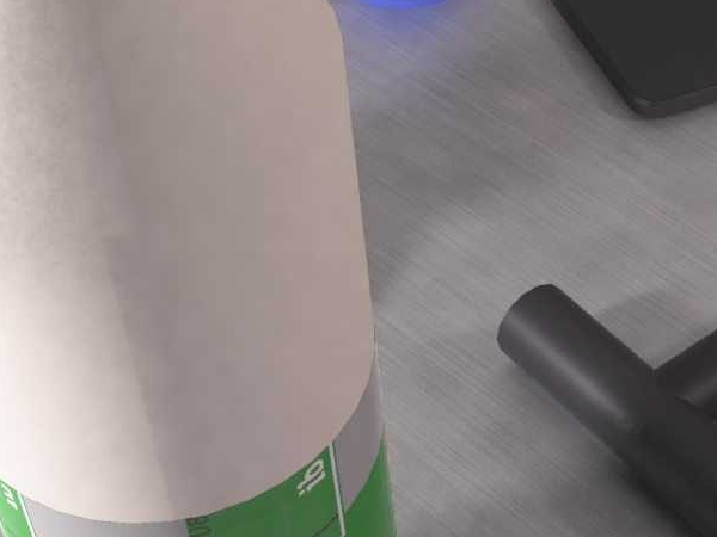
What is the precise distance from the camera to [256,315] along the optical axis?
1.057ft

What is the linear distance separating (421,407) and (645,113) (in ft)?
0.503

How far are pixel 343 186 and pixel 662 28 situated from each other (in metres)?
0.369

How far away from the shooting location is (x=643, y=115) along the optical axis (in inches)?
25.62

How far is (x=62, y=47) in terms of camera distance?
0.287 meters

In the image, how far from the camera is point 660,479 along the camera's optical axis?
52.0cm

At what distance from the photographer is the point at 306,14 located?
316 mm

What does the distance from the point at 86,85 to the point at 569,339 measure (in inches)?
11.18

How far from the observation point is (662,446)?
1.704ft

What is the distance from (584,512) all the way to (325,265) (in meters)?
0.226

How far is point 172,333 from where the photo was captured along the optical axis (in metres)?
0.315

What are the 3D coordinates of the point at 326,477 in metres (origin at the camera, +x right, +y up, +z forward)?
(-0.006, -0.042, 0.367)

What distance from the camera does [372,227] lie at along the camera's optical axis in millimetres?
625

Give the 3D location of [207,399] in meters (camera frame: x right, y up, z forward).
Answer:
(-0.027, -0.024, 0.330)

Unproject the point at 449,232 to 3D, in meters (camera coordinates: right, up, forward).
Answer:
(0.031, 0.012, 0.620)

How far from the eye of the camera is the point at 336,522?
379 millimetres

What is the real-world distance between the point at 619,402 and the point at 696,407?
0.073 ft

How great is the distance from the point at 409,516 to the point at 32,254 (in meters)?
0.260
